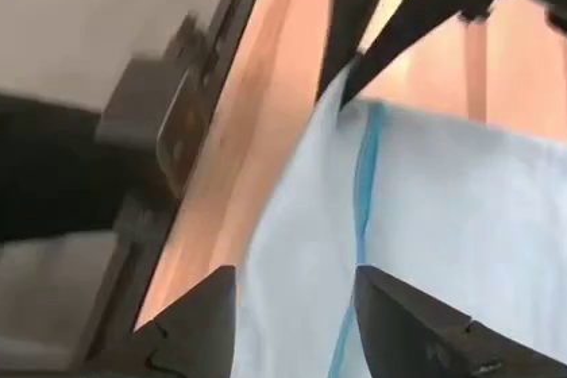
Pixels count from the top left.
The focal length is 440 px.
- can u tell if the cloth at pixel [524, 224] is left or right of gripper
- That's right.
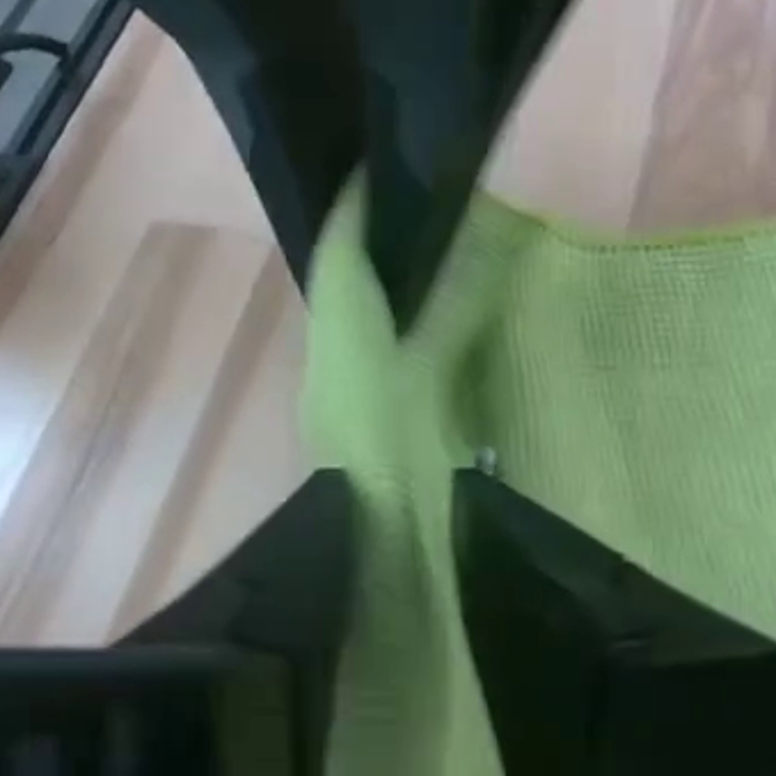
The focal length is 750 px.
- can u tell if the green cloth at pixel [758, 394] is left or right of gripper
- That's right.
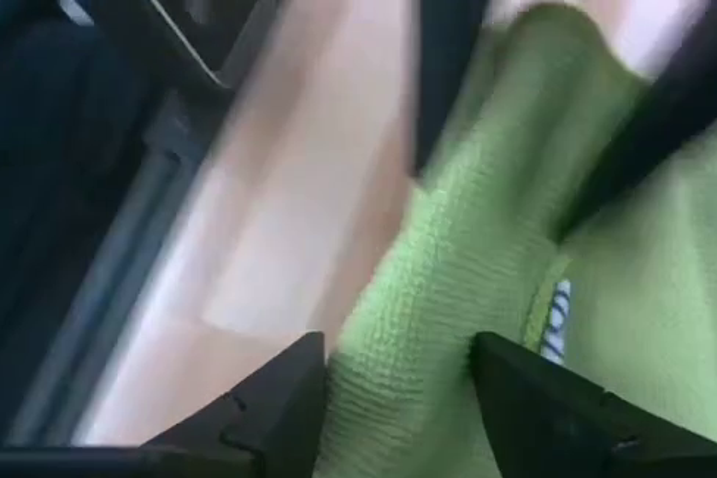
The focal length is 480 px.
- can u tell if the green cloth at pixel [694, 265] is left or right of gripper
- That's right.
